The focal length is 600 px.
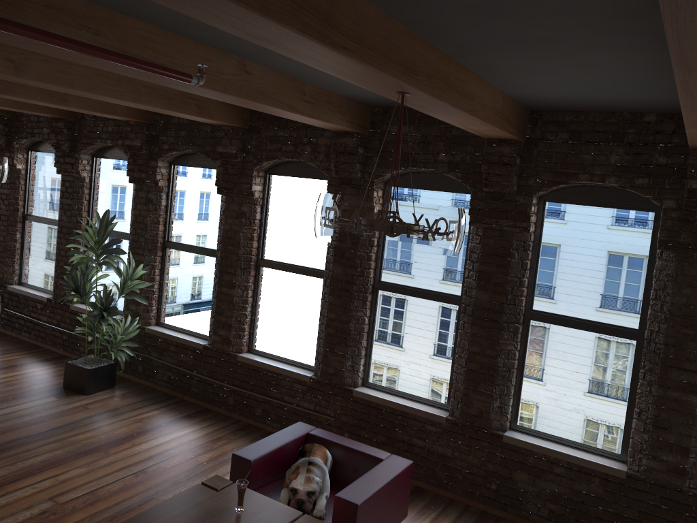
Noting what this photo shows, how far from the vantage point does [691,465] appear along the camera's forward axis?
438 cm

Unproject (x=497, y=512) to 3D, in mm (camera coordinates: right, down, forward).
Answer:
(1254, 2349, 5083)

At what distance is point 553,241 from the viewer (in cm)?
504

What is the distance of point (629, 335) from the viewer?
4.72m

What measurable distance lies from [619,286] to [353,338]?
2.42 metres

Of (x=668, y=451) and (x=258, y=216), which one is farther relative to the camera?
(x=258, y=216)

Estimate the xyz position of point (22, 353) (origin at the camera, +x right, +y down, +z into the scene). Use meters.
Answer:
(-4.30, 1.58, 7.94)

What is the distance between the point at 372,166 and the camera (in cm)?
564

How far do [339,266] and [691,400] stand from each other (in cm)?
311

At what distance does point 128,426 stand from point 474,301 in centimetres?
367

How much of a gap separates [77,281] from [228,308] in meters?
1.73

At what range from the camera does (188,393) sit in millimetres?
6938

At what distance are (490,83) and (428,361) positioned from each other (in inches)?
107

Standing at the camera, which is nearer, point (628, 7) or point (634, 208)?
point (628, 7)

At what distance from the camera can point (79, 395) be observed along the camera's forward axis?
6.71 meters

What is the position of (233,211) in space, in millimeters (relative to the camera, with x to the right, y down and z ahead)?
(-1258, -242, 6575)

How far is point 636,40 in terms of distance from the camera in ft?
8.94

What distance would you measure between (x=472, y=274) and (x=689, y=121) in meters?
2.40

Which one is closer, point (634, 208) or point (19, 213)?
point (634, 208)

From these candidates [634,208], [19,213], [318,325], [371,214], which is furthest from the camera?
[19,213]

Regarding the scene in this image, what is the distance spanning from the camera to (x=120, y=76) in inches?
196

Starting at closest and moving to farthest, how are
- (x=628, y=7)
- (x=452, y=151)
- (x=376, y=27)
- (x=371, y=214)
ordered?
(x=628, y=7)
(x=376, y=27)
(x=371, y=214)
(x=452, y=151)

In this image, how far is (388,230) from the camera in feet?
9.34
